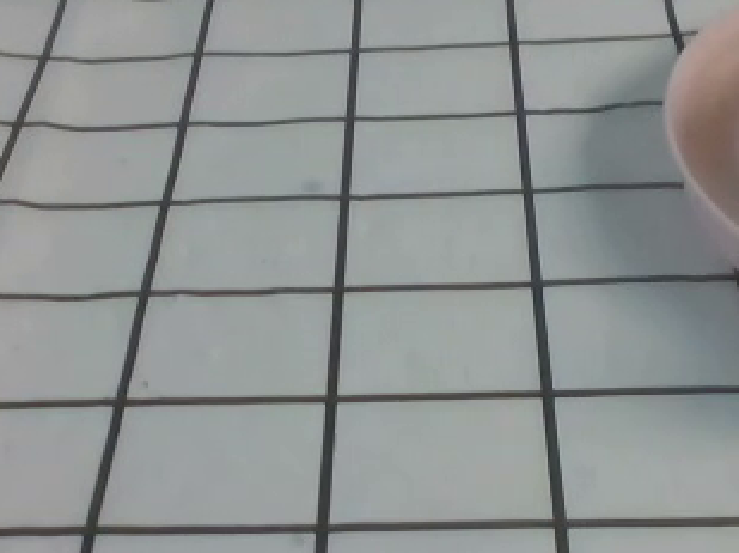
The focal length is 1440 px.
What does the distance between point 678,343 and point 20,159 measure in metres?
0.194

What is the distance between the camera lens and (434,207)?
1.248 ft

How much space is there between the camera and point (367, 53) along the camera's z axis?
44.6 cm

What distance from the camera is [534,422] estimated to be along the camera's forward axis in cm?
31.3

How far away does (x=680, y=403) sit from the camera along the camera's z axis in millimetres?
315

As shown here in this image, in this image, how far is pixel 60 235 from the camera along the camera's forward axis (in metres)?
0.381

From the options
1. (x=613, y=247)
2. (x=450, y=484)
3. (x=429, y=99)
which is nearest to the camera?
(x=450, y=484)

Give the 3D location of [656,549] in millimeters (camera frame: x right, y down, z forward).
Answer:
(56, 54, 282)

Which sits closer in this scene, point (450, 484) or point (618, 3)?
point (450, 484)

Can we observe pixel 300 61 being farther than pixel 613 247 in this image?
Yes

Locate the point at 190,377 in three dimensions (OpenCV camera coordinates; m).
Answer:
(-0.042, 0.023, 0.333)

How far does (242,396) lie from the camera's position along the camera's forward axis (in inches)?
12.86

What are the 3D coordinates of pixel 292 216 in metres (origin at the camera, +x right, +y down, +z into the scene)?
(-0.020, -0.016, 0.382)

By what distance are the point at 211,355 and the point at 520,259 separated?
81 millimetres

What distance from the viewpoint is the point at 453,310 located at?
346mm

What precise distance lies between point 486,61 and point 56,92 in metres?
0.129

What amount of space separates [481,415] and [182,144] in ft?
0.463

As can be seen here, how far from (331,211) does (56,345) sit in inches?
3.22

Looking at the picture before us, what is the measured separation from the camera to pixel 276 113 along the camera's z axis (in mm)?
422

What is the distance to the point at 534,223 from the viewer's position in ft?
1.219

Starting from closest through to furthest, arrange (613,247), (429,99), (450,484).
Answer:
1. (450,484)
2. (613,247)
3. (429,99)

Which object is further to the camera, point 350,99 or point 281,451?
point 350,99

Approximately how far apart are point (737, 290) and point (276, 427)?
0.376ft
